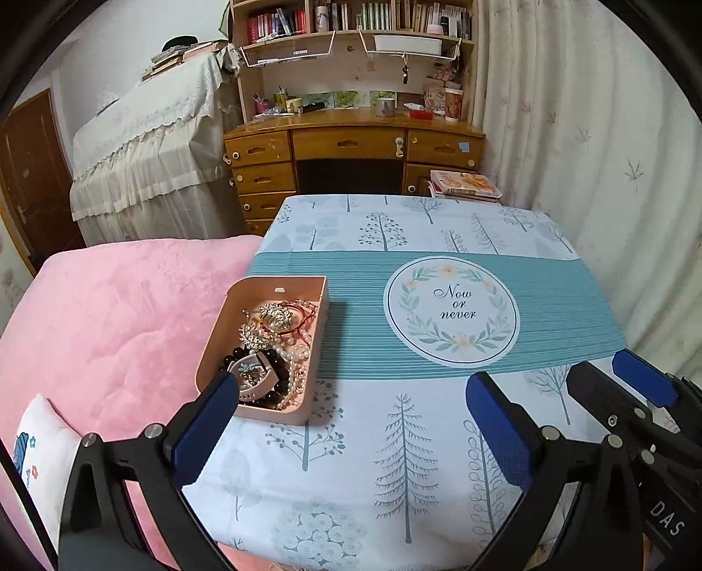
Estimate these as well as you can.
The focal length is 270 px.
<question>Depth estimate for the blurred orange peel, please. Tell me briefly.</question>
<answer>There isn't a blurred orange peel in this view.</answer>
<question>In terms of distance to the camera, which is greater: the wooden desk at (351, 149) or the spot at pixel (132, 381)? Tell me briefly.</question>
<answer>I'd go with the wooden desk at (351, 149).</answer>
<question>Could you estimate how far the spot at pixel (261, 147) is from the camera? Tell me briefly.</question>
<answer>105.2 cm or so.</answer>
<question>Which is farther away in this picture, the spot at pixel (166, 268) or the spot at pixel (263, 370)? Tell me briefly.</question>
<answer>Looks like the spot at pixel (166, 268).</answer>
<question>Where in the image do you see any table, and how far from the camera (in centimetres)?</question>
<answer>(395, 229), 49.7 cm</answer>
